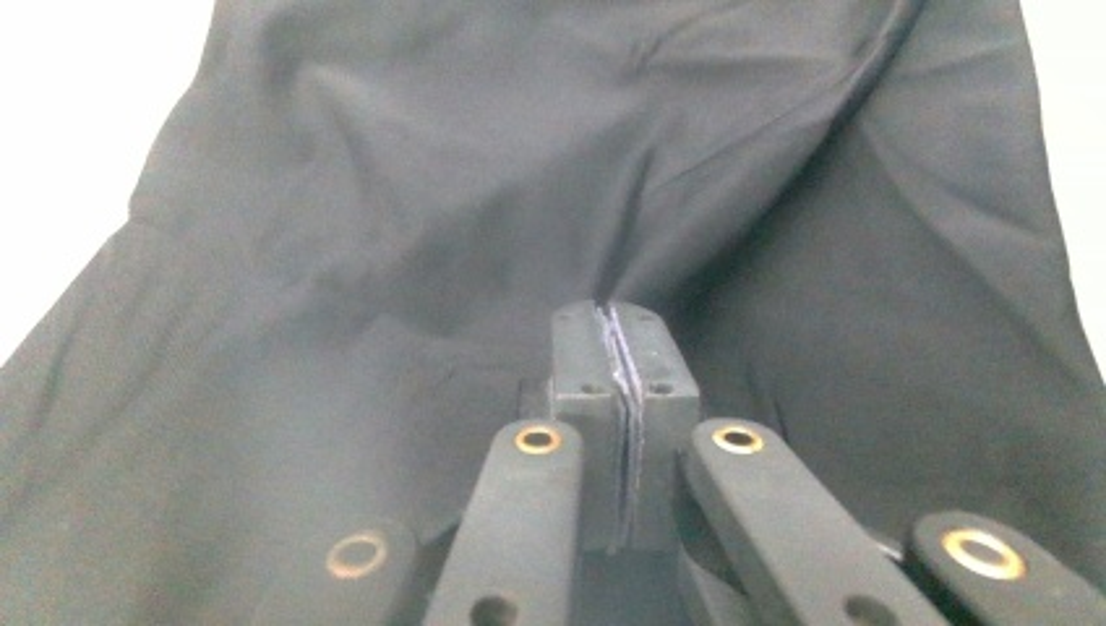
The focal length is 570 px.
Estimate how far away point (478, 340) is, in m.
0.159
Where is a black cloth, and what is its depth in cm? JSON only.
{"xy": [523, 168], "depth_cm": 17.3}
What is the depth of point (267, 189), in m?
0.190
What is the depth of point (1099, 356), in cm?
9.9
